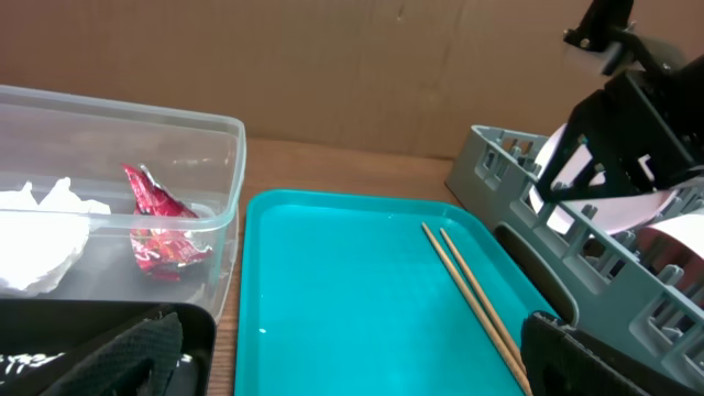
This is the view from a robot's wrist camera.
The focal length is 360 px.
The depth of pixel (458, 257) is sixteen inches.
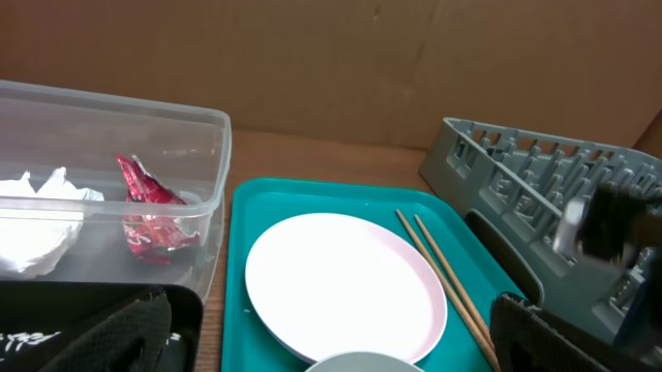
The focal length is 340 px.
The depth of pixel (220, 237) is thirteen inches.
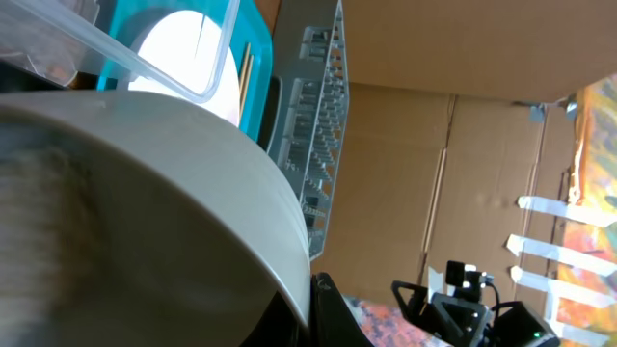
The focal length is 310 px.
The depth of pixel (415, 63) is thirty-five inches.
